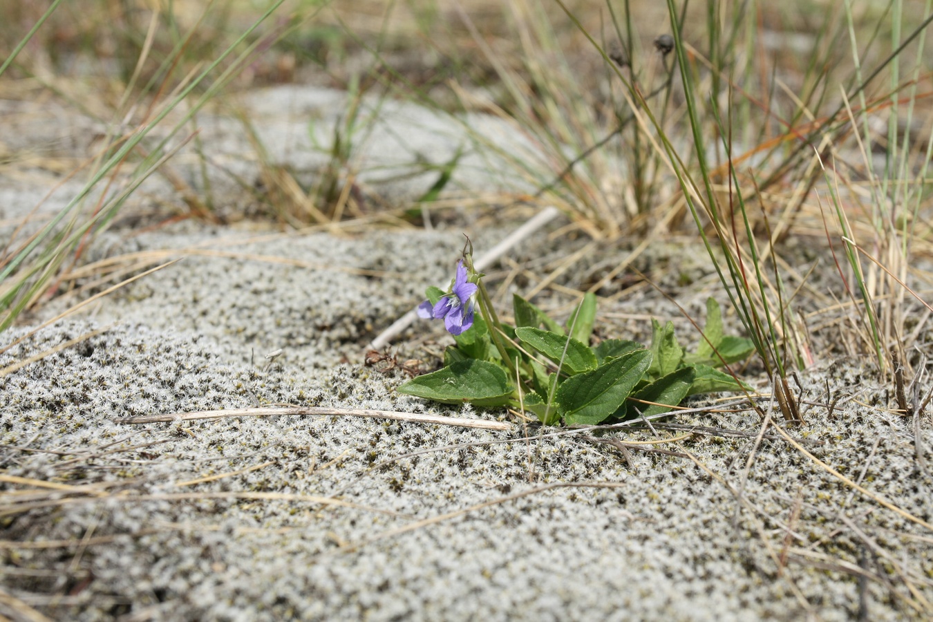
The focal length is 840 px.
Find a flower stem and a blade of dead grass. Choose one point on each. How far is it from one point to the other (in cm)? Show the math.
Flower stem: pixel (493, 325), depth ≈ 22.2 cm
Blade of dead grass: pixel (319, 412), depth ≈ 20.9 cm
Offset across the image ≈ 4.9 cm
Depth offset = 22.2 - 20.9 = 1.3 cm
Total distance = √(offset across the image² + depth offset²) = √(4.9² + 1.3²) = 5.1 cm
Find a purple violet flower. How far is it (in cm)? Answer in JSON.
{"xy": [453, 304], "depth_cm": 20.5}
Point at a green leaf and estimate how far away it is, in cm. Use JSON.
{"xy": [463, 384], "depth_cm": 21.5}
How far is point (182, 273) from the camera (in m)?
0.28
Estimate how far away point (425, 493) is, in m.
0.19
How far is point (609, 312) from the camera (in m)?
0.27
